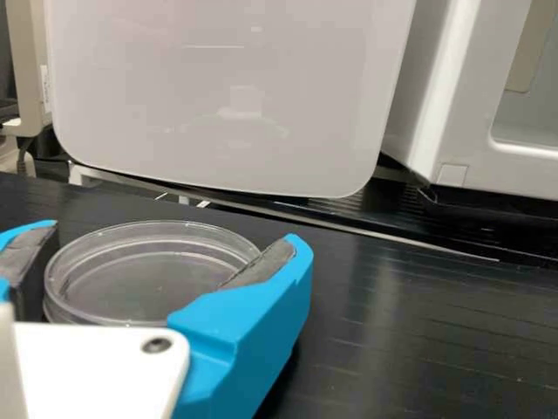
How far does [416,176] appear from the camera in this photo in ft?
1.083

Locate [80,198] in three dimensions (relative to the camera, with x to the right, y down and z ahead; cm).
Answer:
(-14.5, -0.8, 28.9)

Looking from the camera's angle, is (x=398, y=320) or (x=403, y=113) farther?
(x=403, y=113)

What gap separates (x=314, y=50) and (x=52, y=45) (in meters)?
0.202

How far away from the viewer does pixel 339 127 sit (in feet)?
1.010

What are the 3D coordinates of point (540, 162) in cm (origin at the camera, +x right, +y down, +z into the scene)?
(18.6, -3.3, 28.1)

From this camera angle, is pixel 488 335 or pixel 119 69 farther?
pixel 119 69

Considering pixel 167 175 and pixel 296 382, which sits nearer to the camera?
pixel 296 382

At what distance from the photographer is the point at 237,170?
0.328m

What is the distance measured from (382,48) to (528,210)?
0.161 m

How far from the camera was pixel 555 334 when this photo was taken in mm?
193

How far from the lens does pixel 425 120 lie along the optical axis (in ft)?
1.013

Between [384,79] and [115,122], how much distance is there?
21.7 cm

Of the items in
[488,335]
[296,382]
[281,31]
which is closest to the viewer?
[296,382]

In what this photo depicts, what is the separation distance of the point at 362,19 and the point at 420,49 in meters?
0.073

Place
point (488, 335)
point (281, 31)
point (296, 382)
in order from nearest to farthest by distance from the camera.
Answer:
point (296, 382) → point (488, 335) → point (281, 31)

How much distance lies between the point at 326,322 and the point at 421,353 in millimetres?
43

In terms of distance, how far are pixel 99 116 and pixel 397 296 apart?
0.269 metres

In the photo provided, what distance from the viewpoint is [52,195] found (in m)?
0.290

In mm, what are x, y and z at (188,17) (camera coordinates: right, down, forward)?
(-66, -141, 291)

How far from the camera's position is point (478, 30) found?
25.6 cm

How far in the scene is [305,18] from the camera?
0.922 ft

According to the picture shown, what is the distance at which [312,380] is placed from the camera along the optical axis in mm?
152
